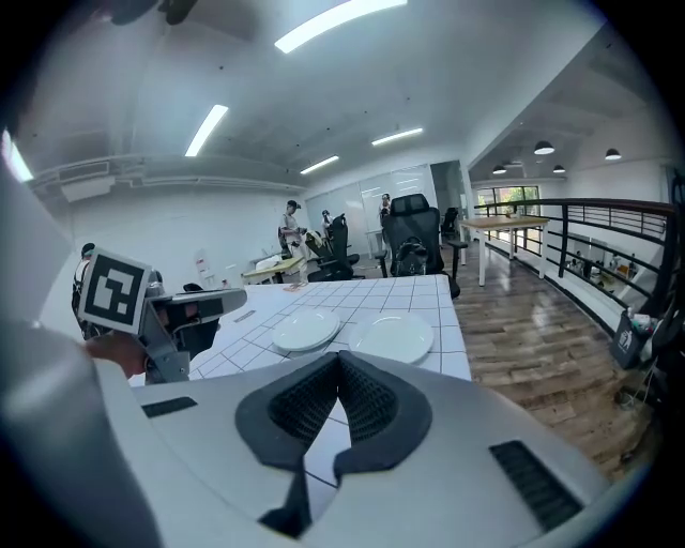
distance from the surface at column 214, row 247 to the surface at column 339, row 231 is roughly 10.3 ft
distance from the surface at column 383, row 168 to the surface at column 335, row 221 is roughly 11.5 ft
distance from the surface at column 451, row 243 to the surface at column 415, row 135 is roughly 14.8 ft
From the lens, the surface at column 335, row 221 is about 6.9 ft away.
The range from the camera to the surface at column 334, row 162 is 15.7 ft.
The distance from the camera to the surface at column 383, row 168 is 14.0 ft.
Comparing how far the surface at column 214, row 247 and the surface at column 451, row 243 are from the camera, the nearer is the surface at column 451, row 243.
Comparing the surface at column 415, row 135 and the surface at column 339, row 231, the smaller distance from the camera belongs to the surface at column 339, row 231.
